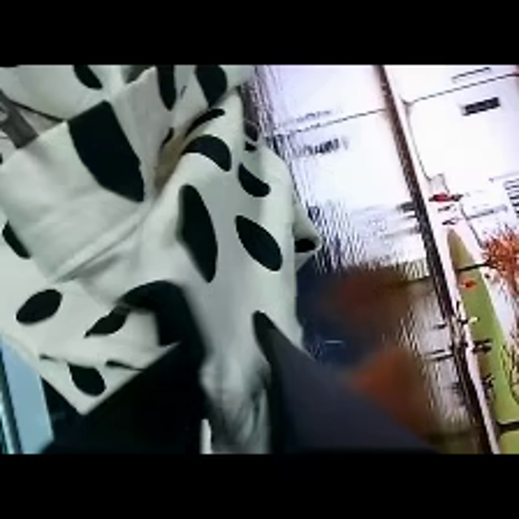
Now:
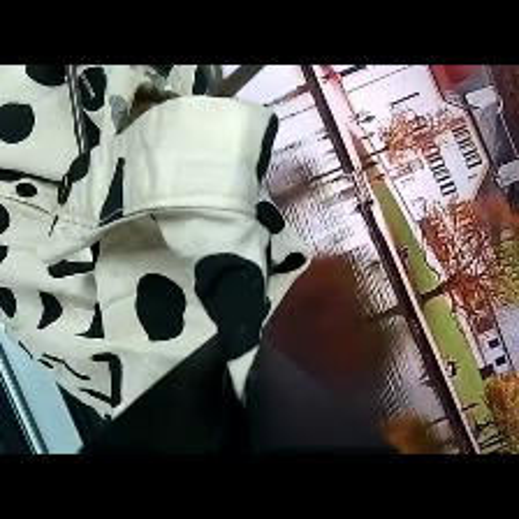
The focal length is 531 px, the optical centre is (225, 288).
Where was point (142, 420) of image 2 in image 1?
on the gripper
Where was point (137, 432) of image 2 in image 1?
on the gripper
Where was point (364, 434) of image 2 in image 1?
on the gripper
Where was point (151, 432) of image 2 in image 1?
on the gripper
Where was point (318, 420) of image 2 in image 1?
on the gripper
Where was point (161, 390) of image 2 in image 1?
on the gripper
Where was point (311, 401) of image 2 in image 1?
on the gripper
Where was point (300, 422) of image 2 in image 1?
on the gripper
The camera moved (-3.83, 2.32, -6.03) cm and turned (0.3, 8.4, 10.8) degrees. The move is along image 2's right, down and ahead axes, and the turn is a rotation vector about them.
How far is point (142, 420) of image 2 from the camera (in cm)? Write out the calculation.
In image 1: it moves with the camera, so can't triangulate
Depth ≈ 10.4 cm
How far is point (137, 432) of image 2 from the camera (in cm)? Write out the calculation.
In image 1: it moves with the camera, so can't triangulate
Depth ≈ 10.0 cm
